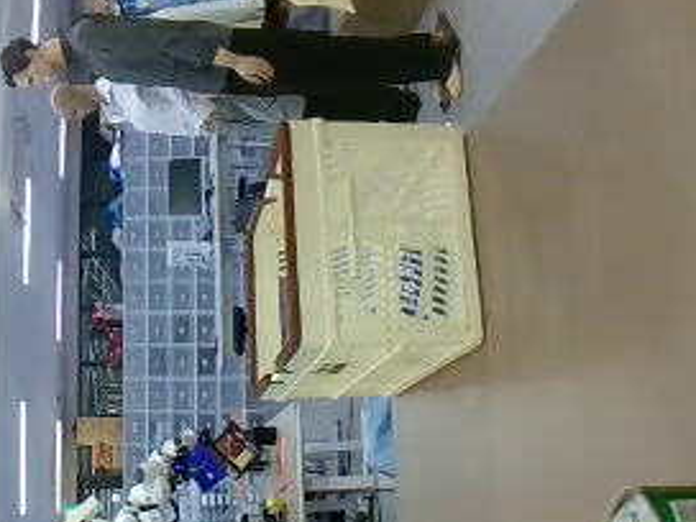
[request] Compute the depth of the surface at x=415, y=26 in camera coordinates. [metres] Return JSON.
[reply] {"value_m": 3.49}
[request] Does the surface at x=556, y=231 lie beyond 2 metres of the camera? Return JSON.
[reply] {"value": false}
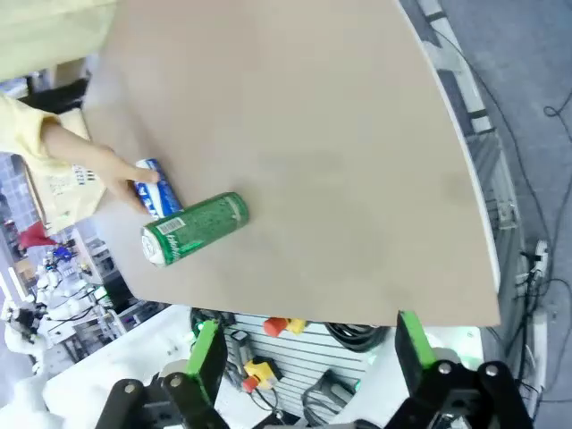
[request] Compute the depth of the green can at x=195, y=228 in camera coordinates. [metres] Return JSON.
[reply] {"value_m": 0.34}
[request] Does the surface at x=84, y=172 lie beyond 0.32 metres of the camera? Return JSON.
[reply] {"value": true}
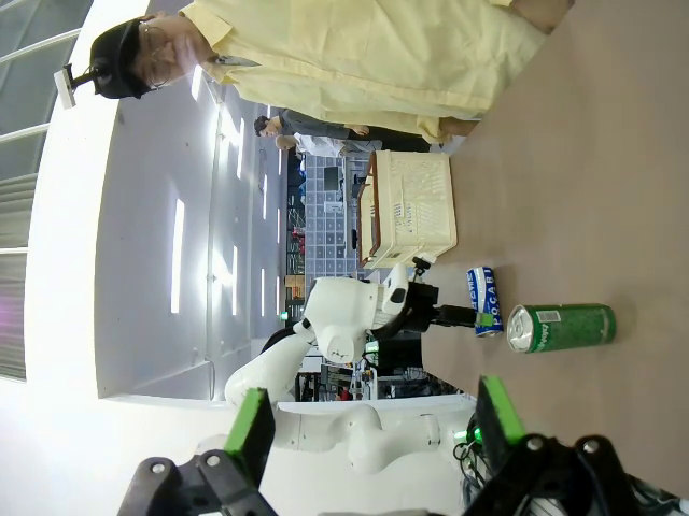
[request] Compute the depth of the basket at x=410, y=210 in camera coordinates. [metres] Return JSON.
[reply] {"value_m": 0.89}
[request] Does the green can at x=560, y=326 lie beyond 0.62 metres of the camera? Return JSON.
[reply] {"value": false}
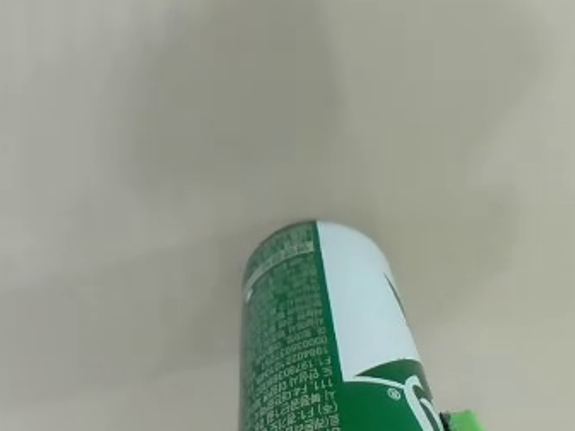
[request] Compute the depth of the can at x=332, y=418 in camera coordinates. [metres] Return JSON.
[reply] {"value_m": 0.13}
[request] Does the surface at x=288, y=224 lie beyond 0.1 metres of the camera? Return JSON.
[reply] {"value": true}
